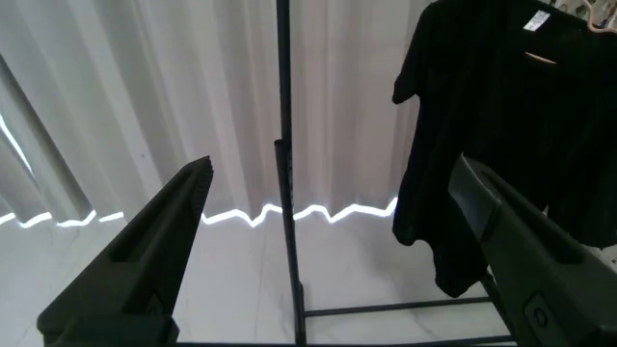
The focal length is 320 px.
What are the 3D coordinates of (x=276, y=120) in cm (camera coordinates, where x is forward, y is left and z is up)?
(126.7, 12.0, 22.2)

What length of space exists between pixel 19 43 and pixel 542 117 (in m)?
1.513

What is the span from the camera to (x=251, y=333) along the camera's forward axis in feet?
3.571

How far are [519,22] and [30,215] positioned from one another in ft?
6.420

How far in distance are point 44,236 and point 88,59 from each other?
0.861m

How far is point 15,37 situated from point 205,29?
629mm

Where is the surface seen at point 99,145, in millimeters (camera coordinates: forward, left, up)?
(1281, 845, 129)

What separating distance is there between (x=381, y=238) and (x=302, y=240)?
1.138 ft

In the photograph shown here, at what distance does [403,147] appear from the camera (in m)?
1.346

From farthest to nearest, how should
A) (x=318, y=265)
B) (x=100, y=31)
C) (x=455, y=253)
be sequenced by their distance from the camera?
(x=318, y=265) > (x=100, y=31) > (x=455, y=253)

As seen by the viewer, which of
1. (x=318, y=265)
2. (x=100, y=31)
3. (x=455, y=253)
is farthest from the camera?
(x=318, y=265)

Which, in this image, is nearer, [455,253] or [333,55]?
[455,253]

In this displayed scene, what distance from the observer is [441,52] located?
640 mm

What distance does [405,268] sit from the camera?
127.5cm

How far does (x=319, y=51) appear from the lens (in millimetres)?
1121

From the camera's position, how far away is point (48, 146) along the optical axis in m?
1.284

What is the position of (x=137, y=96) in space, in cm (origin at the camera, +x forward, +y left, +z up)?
(117.0, 63.1, 29.8)

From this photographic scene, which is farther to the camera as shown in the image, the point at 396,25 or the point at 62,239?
the point at 62,239

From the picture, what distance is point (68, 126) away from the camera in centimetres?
123.1

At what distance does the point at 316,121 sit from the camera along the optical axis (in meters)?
1.284

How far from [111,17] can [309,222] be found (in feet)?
3.527

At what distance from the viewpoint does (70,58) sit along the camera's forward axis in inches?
42.63

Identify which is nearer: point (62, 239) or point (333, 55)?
point (333, 55)
